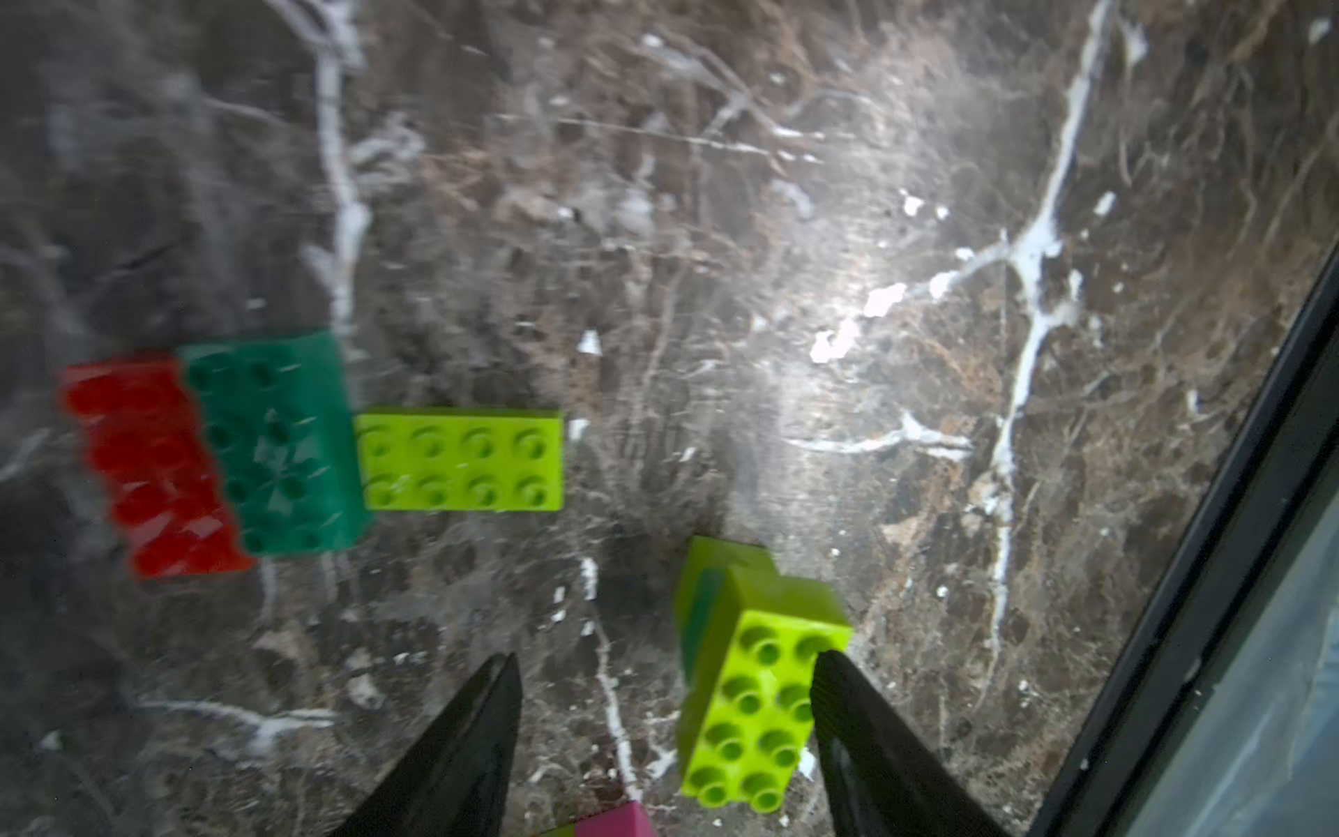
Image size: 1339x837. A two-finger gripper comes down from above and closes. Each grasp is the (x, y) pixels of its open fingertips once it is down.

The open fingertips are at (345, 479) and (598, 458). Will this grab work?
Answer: No

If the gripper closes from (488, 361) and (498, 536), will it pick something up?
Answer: Yes

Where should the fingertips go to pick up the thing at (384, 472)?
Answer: [[462, 375], [476, 527]]

